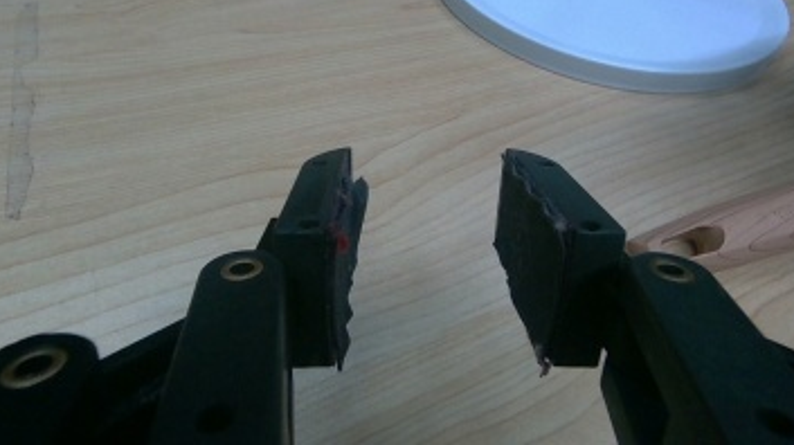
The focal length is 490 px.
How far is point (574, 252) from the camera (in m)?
0.075
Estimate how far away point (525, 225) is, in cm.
9.2
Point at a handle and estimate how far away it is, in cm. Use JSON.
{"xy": [761, 221], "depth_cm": 16.8}
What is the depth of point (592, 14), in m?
0.267
